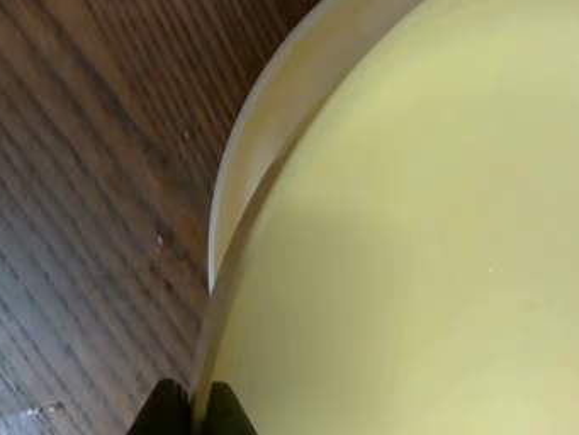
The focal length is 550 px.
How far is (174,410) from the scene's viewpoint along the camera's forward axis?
79mm

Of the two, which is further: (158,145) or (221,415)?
(158,145)

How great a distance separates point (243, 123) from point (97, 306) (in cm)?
7.6

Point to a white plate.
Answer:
(318, 60)

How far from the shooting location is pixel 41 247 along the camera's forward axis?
167mm

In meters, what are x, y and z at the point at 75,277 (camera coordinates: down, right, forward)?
(0.020, -0.069, 0.171)

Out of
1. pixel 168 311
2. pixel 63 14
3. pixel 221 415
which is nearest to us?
pixel 221 415

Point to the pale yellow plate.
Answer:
[462,247]

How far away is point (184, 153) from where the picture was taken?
0.561 feet

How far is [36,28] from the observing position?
0.155 m

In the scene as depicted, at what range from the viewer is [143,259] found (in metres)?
0.174

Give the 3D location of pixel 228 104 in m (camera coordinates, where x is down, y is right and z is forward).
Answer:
(-0.035, -0.019, 0.171)

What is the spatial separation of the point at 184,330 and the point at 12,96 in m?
0.093

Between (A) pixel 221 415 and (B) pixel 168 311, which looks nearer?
(A) pixel 221 415

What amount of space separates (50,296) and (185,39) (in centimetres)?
9.3

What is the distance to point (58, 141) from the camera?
162 mm

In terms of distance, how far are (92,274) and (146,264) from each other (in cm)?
1.8

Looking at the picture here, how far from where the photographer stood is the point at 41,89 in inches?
6.22

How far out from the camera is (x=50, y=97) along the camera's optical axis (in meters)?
0.159
